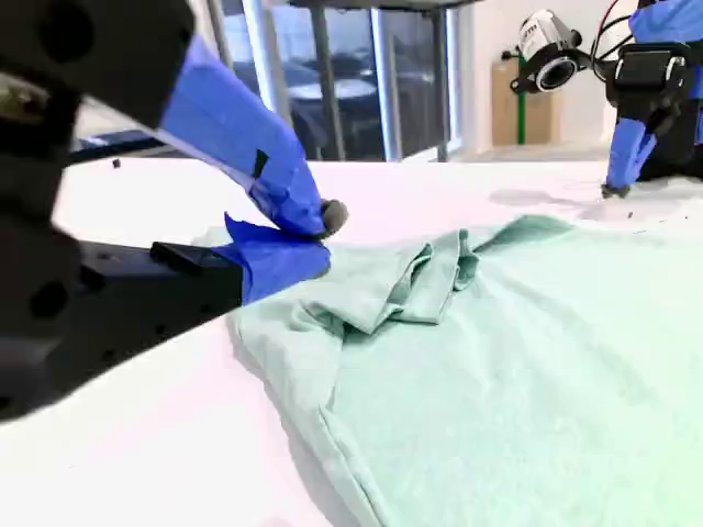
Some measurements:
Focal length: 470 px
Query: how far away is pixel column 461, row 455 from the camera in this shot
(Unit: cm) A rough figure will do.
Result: 19 centimetres
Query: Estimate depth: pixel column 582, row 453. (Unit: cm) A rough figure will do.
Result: 19 centimetres
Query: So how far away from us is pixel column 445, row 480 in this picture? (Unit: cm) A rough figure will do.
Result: 18 centimetres
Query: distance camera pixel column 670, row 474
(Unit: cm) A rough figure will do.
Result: 18 centimetres
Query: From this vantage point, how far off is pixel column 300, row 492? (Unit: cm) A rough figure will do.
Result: 18 centimetres
